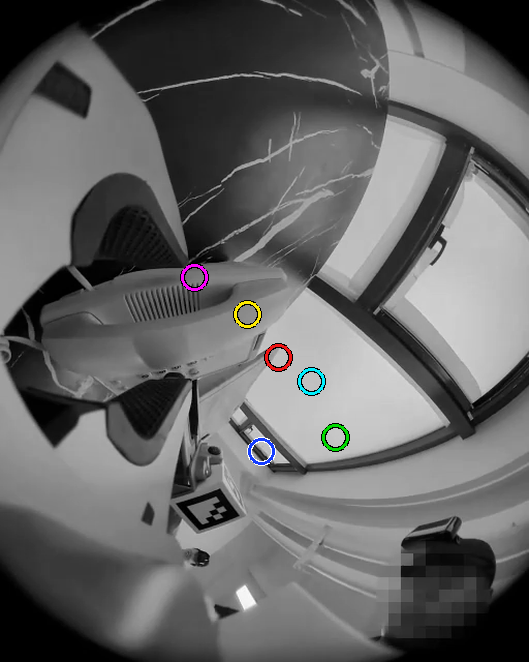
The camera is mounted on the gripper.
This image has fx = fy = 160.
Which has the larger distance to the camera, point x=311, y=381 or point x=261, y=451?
Point x=261, y=451.
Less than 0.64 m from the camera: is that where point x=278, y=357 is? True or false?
False.
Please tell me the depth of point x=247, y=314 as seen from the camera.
0.113 m.
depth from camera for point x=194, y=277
0.103 m.
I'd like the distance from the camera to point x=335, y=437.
1.044 m.
